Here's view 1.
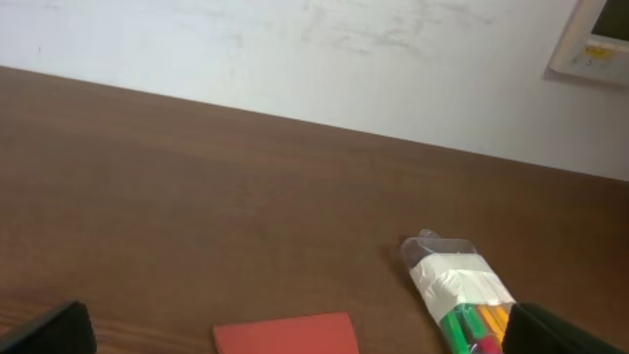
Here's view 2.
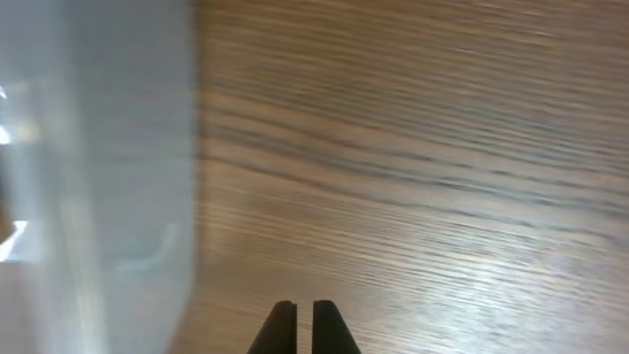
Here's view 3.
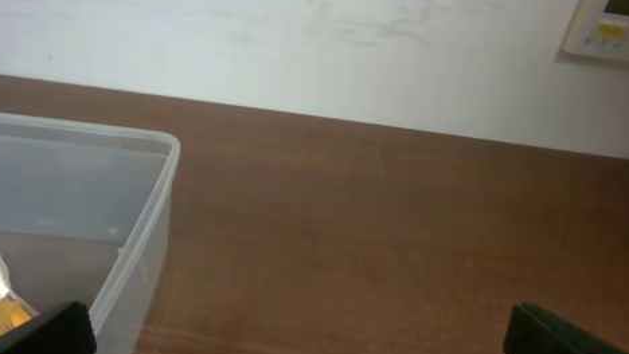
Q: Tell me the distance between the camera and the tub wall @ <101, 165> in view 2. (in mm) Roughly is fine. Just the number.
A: 179
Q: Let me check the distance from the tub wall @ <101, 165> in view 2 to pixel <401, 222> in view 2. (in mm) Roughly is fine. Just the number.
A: 126
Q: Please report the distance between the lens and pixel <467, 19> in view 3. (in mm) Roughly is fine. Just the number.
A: 557
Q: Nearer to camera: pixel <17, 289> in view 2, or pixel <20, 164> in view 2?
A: pixel <20, 164> in view 2
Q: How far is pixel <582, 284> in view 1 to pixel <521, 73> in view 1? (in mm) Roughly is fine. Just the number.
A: 293
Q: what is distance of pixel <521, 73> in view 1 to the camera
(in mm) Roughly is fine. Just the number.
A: 591
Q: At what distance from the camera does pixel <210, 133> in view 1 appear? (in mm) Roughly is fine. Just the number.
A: 540
